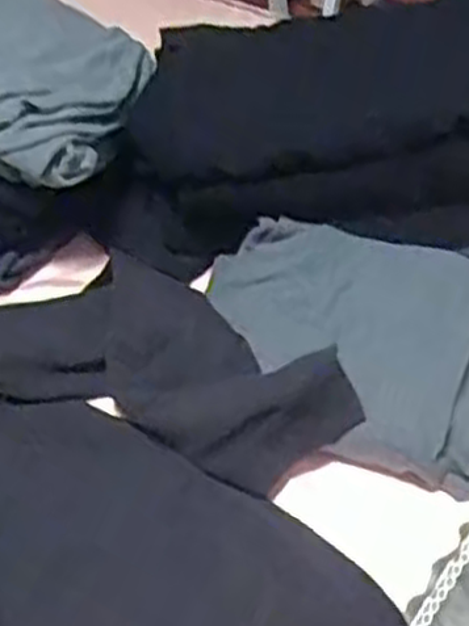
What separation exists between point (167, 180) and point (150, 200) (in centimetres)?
3.1

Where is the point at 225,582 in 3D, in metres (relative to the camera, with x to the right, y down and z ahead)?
(-0.006, 0.182, 0.618)

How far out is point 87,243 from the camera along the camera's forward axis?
88.3 centimetres

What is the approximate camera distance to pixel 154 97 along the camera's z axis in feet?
2.686

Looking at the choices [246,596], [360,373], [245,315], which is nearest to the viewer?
[246,596]

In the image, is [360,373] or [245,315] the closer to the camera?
[360,373]

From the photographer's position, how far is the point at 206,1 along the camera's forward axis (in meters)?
1.201

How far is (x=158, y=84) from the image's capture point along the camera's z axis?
2.695ft

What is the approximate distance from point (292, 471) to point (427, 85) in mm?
340

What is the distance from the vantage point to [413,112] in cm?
78.4

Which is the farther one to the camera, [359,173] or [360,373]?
[359,173]

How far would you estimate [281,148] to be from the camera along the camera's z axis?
0.784 m

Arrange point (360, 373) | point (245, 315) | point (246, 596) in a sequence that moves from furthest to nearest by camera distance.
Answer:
point (245, 315), point (360, 373), point (246, 596)

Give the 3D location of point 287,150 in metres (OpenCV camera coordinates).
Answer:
(0.044, -0.132, 0.785)

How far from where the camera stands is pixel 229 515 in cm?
65.2

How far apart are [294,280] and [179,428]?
0.508 feet

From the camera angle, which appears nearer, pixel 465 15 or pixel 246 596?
pixel 246 596

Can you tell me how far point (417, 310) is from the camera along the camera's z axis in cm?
73.1

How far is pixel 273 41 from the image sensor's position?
0.822 metres

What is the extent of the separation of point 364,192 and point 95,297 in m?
0.241

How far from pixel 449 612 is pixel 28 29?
1.887ft

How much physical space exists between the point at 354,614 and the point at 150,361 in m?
0.251

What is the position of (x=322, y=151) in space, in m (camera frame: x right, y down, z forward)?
(0.074, -0.132, 0.789)
